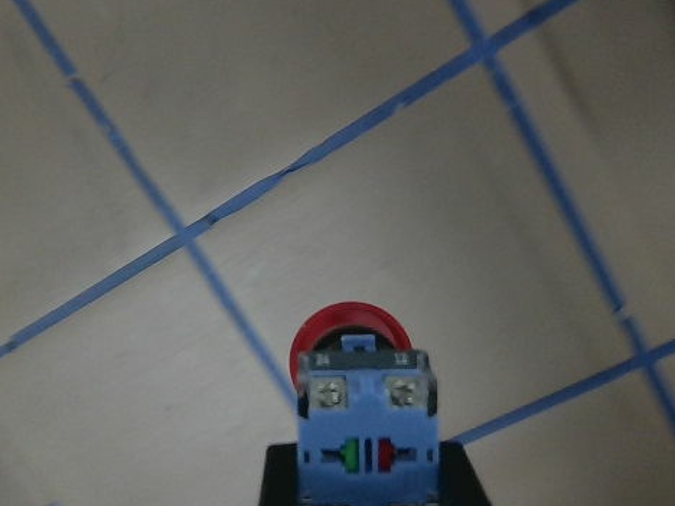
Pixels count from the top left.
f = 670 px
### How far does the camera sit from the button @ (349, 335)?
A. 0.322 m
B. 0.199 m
B.

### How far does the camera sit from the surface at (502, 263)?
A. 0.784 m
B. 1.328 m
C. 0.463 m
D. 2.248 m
C.

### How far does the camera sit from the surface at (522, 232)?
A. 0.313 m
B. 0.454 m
B.

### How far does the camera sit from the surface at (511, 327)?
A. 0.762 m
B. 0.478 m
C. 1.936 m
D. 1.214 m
B.

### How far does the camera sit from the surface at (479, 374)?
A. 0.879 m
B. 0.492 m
B.

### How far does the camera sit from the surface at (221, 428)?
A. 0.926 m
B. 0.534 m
B.

